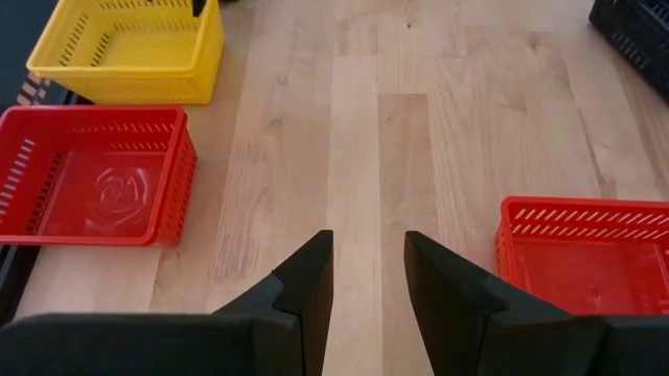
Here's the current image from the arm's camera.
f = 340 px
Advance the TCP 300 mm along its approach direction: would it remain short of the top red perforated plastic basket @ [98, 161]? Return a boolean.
false
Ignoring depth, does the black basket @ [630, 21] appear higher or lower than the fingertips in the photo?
higher
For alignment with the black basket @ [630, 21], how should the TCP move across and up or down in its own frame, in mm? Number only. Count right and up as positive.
[261, 97]
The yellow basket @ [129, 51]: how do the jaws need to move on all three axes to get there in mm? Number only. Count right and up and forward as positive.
[-239, 74, 300]
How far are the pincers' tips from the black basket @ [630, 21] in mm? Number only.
375
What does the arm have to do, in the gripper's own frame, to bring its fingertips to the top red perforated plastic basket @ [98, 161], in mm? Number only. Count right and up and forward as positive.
[-234, -26, 207]
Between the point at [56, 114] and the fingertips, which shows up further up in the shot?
the point at [56, 114]
